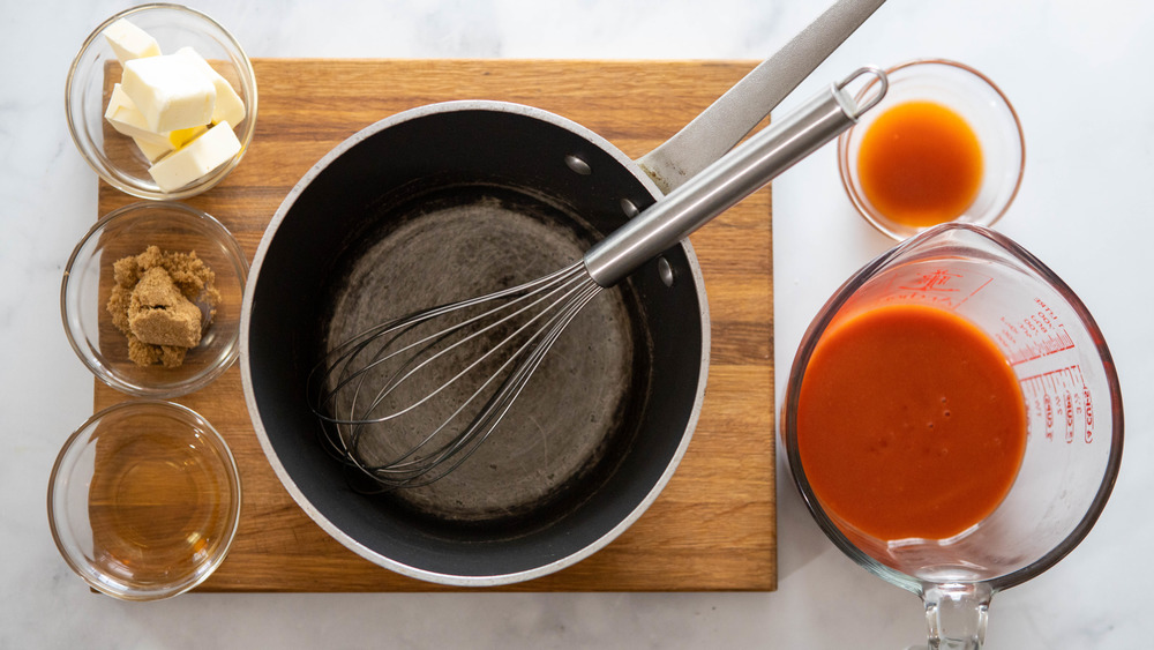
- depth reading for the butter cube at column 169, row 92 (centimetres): 36.7
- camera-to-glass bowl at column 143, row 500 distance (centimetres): 39.8
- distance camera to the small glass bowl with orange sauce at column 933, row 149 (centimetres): 41.3
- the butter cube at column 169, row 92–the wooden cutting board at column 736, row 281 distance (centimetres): 22.2
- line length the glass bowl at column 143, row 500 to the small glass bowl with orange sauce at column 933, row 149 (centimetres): 34.5
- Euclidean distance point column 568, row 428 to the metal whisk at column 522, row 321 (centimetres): 4.8
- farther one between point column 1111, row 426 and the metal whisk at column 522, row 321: metal whisk at column 522, row 321
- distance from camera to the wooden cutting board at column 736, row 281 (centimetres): 39.4
